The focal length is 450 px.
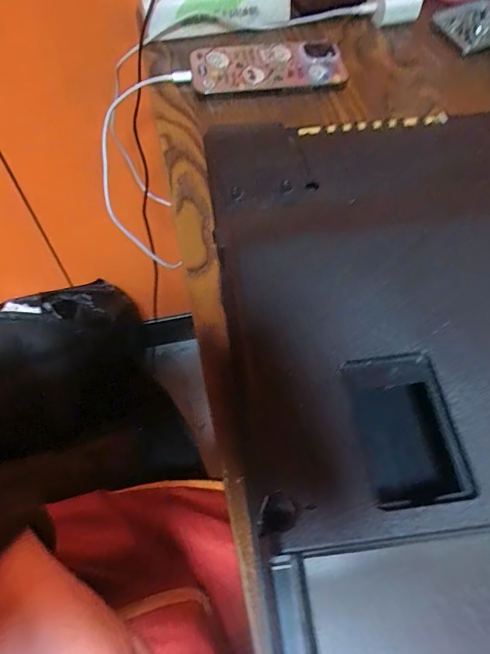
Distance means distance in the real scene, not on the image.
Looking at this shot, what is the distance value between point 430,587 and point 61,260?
1.076 meters

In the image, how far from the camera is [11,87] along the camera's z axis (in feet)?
1.960

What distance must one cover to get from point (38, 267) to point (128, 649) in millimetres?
970

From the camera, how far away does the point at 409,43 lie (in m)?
0.440

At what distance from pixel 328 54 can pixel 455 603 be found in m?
0.427

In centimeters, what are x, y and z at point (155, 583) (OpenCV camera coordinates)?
(-7.0, 20.1, 35.3)

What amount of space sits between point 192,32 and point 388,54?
0.616ft

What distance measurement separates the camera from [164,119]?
0.390 meters

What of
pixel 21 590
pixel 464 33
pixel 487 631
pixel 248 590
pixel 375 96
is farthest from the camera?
pixel 464 33

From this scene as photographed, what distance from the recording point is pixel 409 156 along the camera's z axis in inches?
12.41

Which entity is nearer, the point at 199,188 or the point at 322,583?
the point at 322,583

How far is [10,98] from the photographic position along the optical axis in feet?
2.032

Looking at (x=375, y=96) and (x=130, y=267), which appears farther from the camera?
(x=130, y=267)

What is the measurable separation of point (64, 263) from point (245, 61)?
809mm

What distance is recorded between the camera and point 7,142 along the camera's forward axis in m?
0.749

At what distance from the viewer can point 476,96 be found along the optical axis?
395 mm

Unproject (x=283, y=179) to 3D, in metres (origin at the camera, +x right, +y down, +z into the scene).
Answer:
(0.025, -0.095, 0.289)

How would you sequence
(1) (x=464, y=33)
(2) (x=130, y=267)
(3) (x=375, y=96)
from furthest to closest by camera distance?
1. (2) (x=130, y=267)
2. (1) (x=464, y=33)
3. (3) (x=375, y=96)

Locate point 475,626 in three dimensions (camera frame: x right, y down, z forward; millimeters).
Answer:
(85, 111, 166)

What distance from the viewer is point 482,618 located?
167 millimetres

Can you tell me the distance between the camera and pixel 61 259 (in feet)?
3.538

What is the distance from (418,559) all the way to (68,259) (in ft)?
3.454
